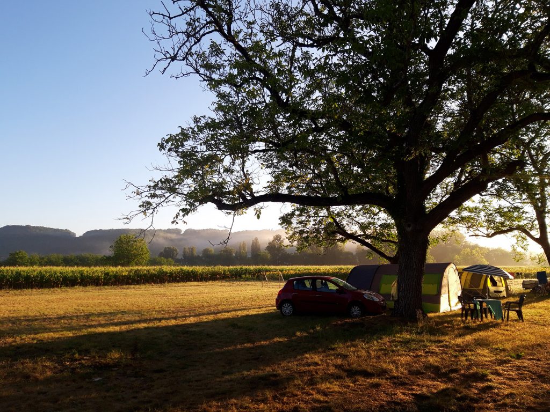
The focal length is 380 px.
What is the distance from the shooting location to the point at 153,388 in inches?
281

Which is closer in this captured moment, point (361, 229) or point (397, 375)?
point (397, 375)

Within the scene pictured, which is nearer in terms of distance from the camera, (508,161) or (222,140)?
(222,140)

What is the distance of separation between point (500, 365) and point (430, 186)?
590 cm

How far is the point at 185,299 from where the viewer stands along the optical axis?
80.4 ft

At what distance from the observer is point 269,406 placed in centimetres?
589

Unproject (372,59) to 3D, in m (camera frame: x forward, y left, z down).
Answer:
(8.97, -2.29, -3.45)

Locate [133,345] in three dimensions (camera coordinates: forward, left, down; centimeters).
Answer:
(1077, 399, 395)

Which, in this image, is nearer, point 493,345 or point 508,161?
point 493,345

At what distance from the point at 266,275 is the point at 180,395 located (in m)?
47.0

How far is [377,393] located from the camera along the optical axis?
6.39 m

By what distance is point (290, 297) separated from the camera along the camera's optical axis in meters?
15.9

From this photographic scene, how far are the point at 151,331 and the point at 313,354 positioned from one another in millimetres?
6217

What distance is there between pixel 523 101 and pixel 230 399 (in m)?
10.8

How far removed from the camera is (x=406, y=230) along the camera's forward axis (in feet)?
41.9

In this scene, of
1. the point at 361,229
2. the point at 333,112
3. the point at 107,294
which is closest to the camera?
the point at 333,112

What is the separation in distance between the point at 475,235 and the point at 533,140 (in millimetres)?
9791

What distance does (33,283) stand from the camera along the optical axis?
34188mm

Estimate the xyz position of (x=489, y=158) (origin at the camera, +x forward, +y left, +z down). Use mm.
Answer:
(15016, -8444, -1870)

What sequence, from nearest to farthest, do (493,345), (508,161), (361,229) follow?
(493,345) → (508,161) → (361,229)

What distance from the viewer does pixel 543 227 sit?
77.4 ft

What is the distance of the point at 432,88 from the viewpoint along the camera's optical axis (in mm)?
10000

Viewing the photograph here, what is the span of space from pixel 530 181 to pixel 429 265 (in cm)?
607
